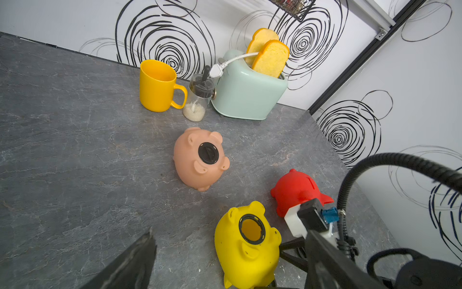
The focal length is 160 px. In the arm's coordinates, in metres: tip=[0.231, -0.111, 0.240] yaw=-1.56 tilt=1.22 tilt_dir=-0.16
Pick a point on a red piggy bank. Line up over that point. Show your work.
Red piggy bank: at (296, 190)
Where the gripper would land: (167, 274)
Error right in the image ≈ 0.236 m
Error up in the image ≈ 0.145 m
Image right, in the arm's axes = (cos(yaw), sin(yaw)) = (cos(-1.56), sin(-1.56)) = (0.011, -1.000)
Image up, in the arm's axes = (-sin(yaw), cos(yaw)) = (1.000, 0.011)
Move = error right * image right + error up * image up = 0.236 * (0.011, -1.000) + 0.145 * (1.000, 0.011) = (0.148, -0.234) m
Goal = tip + move = (0.231, -0.111) + (0.148, -0.234) = (0.379, -0.345) m
Length of the move = sqrt(0.148^2 + (-0.234)^2) = 0.277 m
Already lined up (within 0.02 m)? 0.277 >= 0.02, so no
